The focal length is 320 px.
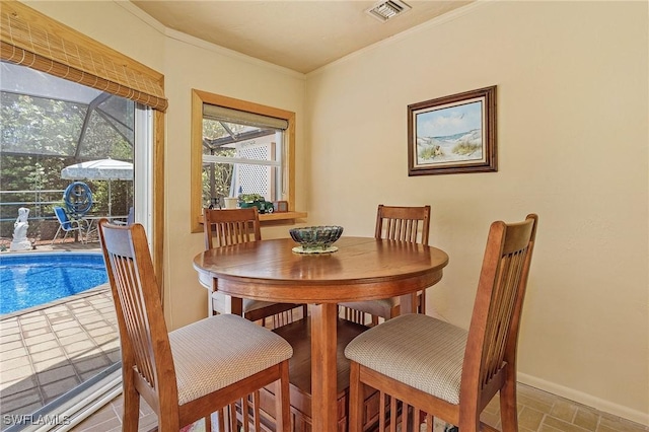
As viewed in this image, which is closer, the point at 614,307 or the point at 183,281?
the point at 614,307

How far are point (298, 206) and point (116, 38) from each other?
2089mm

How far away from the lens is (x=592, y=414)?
1740mm

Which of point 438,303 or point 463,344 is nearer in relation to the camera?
point 463,344

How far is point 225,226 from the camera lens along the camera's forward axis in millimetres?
2213

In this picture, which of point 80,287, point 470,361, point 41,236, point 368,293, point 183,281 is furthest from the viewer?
point 183,281

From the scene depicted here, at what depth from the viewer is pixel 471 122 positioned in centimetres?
225

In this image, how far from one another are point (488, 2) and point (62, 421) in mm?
3515

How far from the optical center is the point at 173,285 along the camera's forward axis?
2586mm

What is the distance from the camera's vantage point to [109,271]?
1.18m

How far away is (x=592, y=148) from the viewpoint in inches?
70.3

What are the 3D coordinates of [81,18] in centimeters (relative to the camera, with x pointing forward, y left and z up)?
(180, 135, 110)

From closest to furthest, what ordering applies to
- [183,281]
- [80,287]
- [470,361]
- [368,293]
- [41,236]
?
[470,361] < [368,293] < [41,236] < [80,287] < [183,281]

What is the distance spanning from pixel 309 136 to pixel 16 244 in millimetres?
2559

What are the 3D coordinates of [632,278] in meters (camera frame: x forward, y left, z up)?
(1.68, -1.60, -0.32)

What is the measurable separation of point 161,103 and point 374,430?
96.6 inches

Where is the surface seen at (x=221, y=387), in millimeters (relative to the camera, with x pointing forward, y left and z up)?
(1053, 336, -560)

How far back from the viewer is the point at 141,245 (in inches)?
36.2

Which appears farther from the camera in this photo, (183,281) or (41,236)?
(183,281)

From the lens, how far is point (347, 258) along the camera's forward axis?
4.92 feet

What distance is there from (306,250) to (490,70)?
1754 millimetres

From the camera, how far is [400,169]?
2.71 metres

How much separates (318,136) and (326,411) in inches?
106
